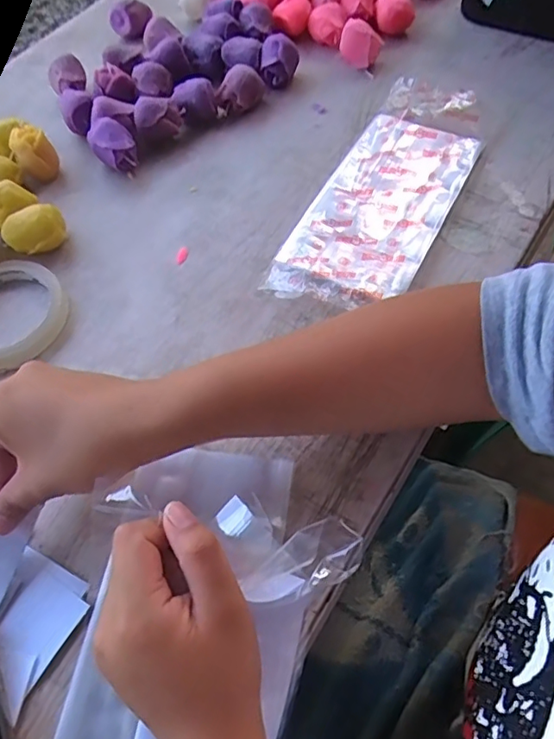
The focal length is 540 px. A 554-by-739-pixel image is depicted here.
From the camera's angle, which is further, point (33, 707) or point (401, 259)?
point (401, 259)

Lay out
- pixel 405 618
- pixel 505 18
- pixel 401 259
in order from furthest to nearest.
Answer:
pixel 505 18, pixel 405 618, pixel 401 259

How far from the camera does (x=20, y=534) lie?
31.7cm

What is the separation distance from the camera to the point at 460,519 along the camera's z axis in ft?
1.600

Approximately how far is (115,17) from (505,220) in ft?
1.516

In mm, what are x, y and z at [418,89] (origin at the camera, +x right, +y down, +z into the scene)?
(127, -252, 484)

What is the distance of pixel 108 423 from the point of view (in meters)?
0.265

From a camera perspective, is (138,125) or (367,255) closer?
(367,255)

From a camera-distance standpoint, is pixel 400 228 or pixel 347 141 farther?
pixel 347 141

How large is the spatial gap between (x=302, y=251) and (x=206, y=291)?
0.080m

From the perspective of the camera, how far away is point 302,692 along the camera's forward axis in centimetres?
40.6

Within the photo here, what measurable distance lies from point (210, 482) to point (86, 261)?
0.711 ft

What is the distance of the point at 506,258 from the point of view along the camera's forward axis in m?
0.419

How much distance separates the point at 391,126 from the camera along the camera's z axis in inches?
18.67

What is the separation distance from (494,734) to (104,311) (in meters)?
0.359

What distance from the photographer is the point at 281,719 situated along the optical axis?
11.33 inches

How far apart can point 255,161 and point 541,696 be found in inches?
17.16

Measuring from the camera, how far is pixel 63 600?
311 millimetres

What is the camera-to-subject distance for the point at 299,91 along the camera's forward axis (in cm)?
52.3

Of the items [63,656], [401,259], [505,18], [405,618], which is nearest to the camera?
[63,656]

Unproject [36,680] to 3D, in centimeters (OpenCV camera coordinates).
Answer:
(-13.0, 16.9, 29.2)

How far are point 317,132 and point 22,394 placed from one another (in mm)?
367

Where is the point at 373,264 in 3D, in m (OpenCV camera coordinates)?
(0.073, -0.079, 0.406)
